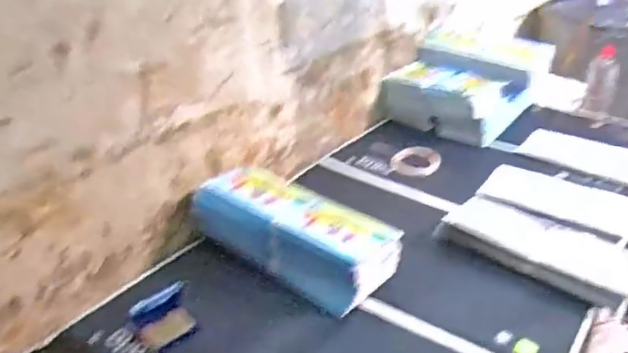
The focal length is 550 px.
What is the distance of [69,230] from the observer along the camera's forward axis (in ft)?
2.789

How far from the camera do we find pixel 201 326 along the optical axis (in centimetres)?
82.7

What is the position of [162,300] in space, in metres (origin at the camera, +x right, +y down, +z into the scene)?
(-0.205, 0.175, 0.844)

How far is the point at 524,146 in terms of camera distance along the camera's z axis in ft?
4.009

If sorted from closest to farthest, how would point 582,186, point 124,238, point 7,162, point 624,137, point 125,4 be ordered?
point 7,162 → point 125,4 → point 124,238 → point 582,186 → point 624,137

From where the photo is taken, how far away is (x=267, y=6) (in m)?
1.042

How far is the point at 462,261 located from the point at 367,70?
1.860 ft

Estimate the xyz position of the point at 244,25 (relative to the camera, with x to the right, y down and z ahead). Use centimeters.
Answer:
(-11.4, -26.7, 100.8)

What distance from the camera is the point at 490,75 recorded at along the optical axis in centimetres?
135.6

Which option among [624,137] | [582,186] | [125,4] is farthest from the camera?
[624,137]

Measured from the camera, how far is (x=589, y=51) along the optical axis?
184.6 centimetres

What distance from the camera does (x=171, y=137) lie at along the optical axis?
36.95 inches

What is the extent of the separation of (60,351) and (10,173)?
0.233 m

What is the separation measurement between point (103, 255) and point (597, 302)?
737mm

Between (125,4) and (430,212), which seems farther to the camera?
(430,212)

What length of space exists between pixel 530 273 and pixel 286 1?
0.668 metres

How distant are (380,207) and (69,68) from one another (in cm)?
52.6

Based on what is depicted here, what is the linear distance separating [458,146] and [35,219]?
85.7cm

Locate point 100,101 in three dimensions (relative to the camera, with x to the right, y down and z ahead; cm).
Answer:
(-28.6, -10.5, 83.4)

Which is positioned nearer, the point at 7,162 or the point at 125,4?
the point at 7,162

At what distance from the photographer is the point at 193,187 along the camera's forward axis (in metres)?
0.993

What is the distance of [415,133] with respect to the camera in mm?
1362

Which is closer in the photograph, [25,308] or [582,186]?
[25,308]
